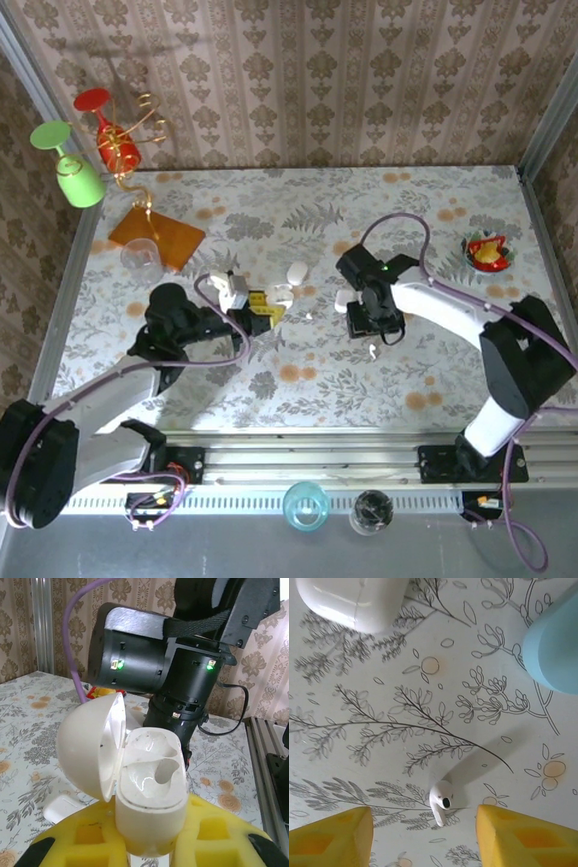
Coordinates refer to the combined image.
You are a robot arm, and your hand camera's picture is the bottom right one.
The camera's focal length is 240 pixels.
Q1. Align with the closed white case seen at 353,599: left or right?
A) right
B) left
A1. B

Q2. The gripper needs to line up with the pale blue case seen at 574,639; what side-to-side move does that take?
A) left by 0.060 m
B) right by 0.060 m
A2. B

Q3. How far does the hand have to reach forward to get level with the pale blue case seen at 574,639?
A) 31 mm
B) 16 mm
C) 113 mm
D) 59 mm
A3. A

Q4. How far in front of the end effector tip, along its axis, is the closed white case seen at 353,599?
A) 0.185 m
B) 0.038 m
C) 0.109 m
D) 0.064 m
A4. B

